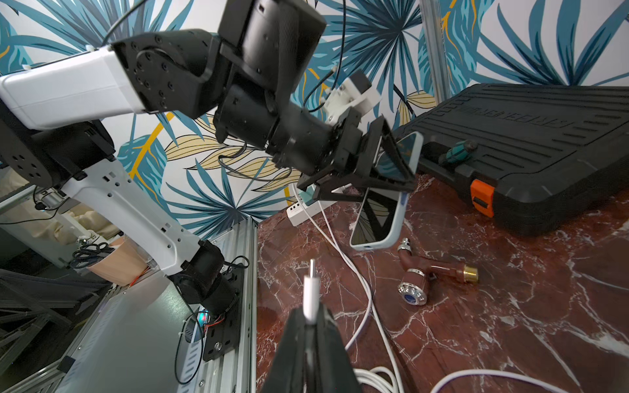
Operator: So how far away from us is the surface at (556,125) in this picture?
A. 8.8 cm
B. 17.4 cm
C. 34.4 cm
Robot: C
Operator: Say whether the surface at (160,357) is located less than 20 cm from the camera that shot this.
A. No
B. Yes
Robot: A
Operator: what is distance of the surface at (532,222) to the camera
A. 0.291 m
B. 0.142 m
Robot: A
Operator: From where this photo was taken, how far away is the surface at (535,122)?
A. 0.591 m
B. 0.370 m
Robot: B
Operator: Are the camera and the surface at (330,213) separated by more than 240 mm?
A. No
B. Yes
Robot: B
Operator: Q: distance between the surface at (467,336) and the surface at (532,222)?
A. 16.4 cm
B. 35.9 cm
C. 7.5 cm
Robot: A
